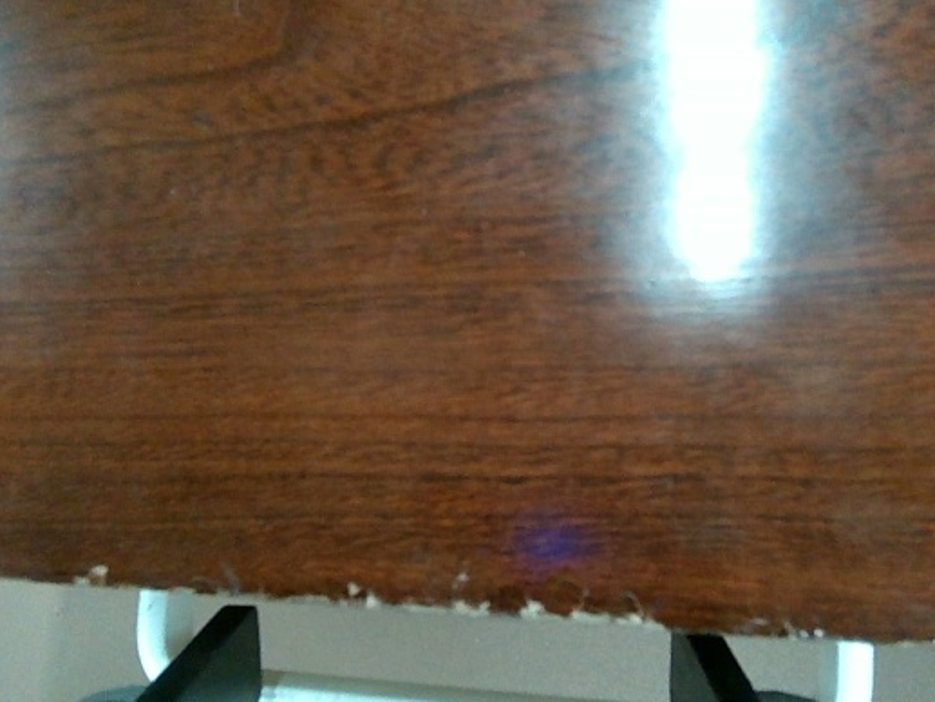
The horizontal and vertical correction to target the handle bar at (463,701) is 0.001 m to the left and 0.023 m down.
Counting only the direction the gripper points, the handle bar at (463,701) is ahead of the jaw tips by 0.016 m.
